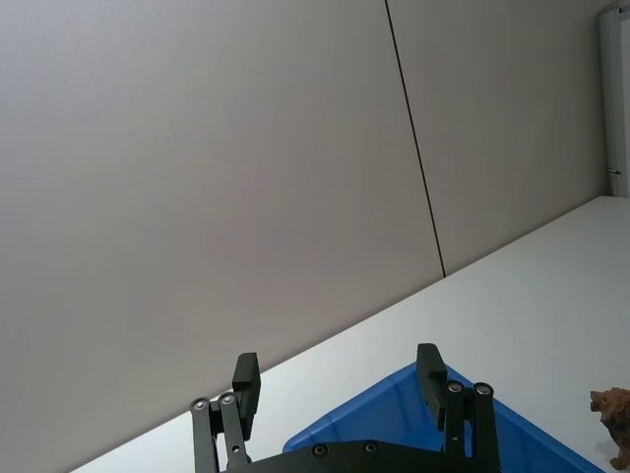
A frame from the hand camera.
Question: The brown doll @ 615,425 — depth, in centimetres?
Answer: about 29.9 centimetres

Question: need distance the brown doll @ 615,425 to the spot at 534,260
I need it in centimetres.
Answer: about 38.2 centimetres

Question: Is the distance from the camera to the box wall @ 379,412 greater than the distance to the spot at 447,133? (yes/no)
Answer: no

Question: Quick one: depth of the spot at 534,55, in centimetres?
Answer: about 67.3 centimetres

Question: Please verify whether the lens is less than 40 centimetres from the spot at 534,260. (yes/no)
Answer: no

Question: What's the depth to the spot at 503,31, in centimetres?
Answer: about 64.1 centimetres

